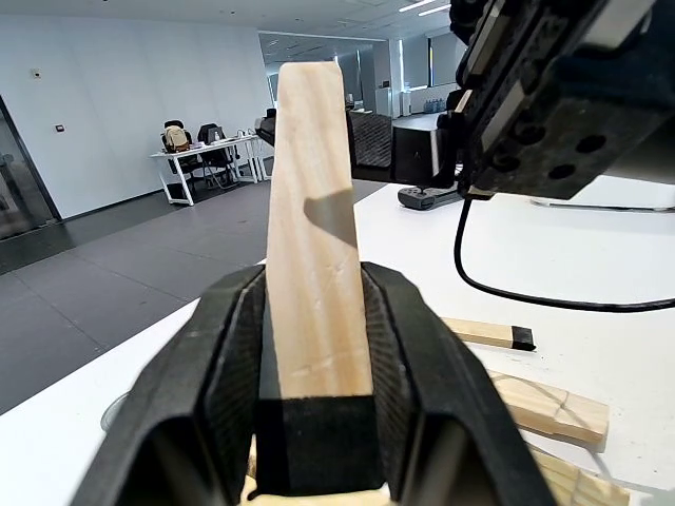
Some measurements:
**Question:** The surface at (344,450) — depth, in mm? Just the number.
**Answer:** 72

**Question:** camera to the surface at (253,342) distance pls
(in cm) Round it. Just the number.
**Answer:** 7

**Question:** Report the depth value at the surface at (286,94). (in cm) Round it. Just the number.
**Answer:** 11

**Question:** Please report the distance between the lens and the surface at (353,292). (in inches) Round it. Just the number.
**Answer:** 3

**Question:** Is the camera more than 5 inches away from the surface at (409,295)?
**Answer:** No

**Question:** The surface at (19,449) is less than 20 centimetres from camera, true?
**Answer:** No

